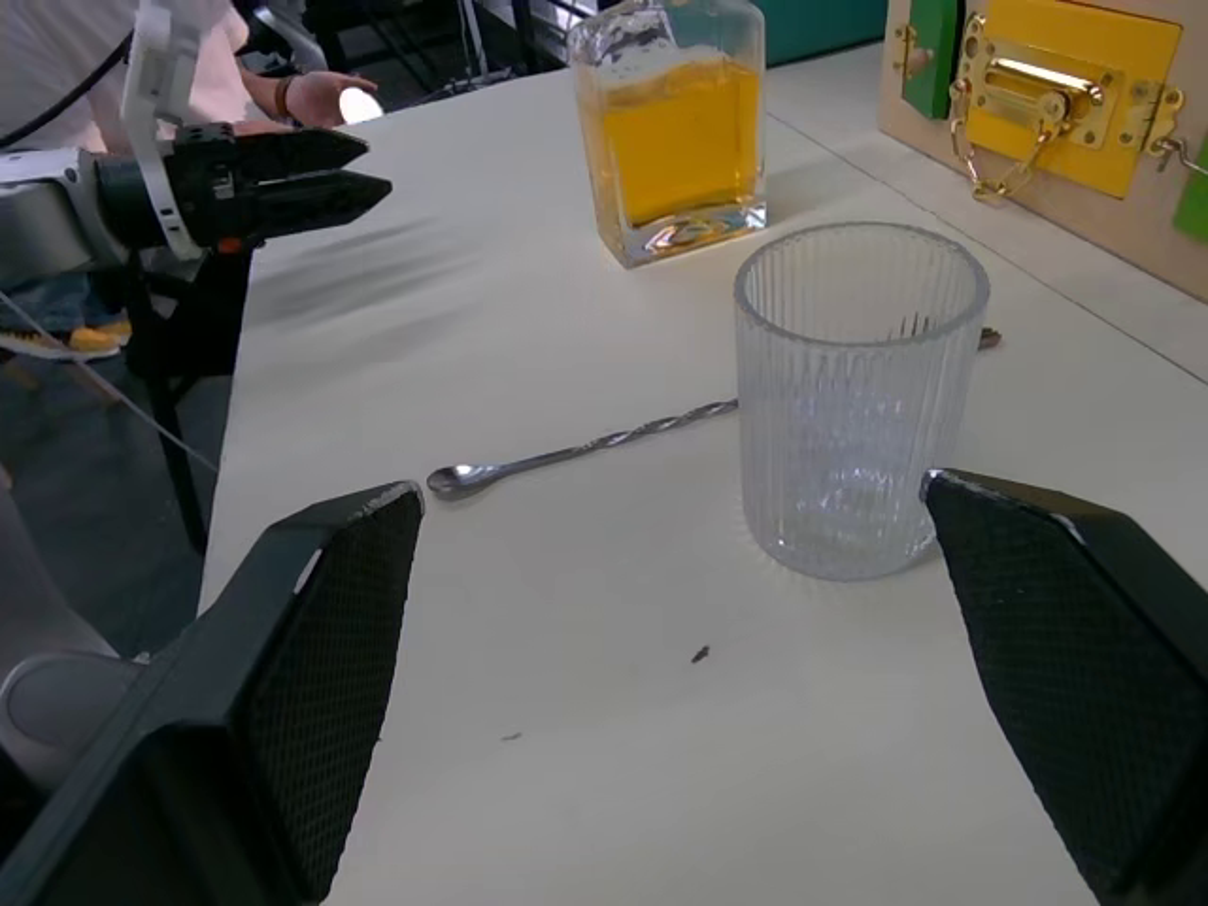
the little yellow-orange liquid, width
Reply in plain English.
Answer: The physical width of the little yellow-orange liquid comes out to 9.0 centimetres.
What is the distance between the camera and the little yellow-orange liquid? Reply in plain English.
Answer: In this image, the depth of the little yellow-orange liquid is roughly 38.0 centimetres.
